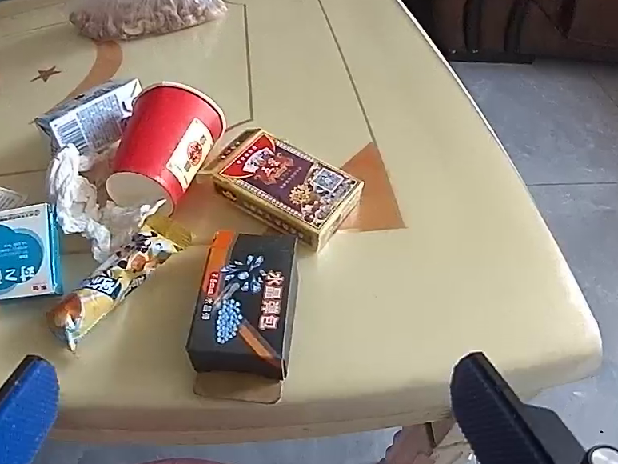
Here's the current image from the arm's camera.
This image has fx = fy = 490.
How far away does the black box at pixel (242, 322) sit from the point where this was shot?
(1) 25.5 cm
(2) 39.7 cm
1
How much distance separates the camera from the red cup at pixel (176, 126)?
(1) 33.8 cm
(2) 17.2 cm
1
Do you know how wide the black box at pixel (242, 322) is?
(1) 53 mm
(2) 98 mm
1
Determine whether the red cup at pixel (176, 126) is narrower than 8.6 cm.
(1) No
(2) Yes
2
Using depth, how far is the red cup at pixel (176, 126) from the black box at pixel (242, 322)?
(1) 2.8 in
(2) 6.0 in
2
